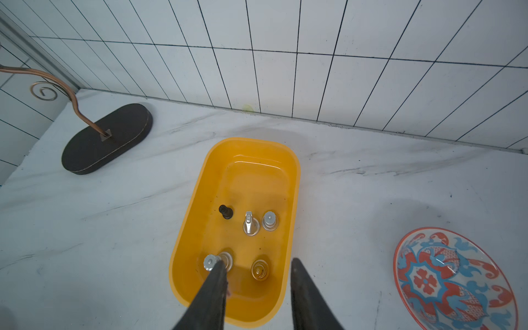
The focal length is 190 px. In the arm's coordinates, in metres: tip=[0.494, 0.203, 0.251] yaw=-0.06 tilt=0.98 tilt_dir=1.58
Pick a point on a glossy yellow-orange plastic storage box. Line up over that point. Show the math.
Glossy yellow-orange plastic storage box: pixel (194, 217)
Where the gripper would land: (271, 274)
Offset right in the picture ~ -0.123 m
Offset up in the picture ~ 0.075 m
Picture right, in the arm's axes = (cos(yaw), sin(yaw)) = (cos(-0.06), sin(-0.06)) = (0.998, -0.060)
Picture up, in the arm's axes = (-sin(yaw), cos(yaw)) = (0.060, 0.998)
Move = offset right * picture right + offset up * picture up = -0.123 * (0.998, -0.060) + 0.075 * (0.060, 0.998) = (-0.118, 0.082) m
Goal = tip + move = (0.494, 0.203) + (-0.118, 0.082) = (0.376, 0.285) m
Length of the move = sqrt((-0.118)**2 + 0.082**2) = 0.144 m
Lined up before moving (within 0.02 m)? 0.144 >= 0.02, so no
